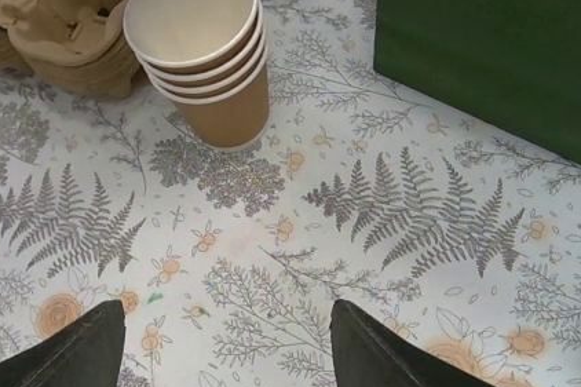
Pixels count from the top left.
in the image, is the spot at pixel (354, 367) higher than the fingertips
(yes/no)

No.

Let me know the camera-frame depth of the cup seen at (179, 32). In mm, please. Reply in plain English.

Roughly 377 mm from the viewpoint.

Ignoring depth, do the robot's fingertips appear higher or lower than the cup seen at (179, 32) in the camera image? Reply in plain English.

The robot's fingertips are lower in the camera image.

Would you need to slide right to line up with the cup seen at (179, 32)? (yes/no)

no

